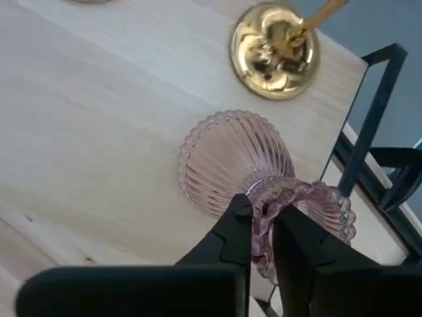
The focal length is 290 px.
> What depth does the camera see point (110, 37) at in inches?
7.0
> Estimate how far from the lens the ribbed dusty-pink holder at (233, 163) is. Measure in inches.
5.7
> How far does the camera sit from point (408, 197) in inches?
13.8
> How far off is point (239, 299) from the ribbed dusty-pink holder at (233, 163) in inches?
4.3
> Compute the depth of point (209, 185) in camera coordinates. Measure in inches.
6.0
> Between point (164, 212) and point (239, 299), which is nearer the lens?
point (239, 299)
